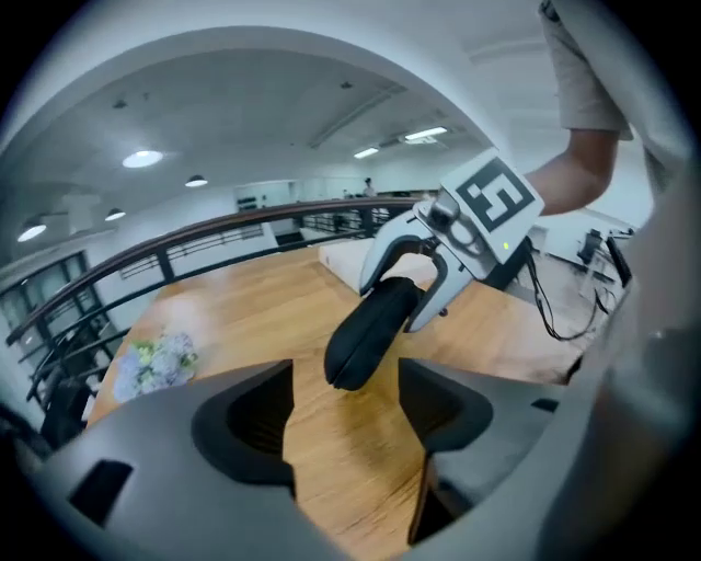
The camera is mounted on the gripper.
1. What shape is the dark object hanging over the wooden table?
It is long and narrow, like a slim box with softened edges.
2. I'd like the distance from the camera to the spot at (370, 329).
150 millimetres
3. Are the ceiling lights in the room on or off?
They are on
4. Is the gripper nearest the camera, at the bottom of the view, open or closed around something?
Open, with nothing between its jaws
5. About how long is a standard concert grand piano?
A concert grand piano is about 2.7 metres, or 9 feet, long.
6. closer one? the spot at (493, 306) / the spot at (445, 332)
the spot at (445, 332)
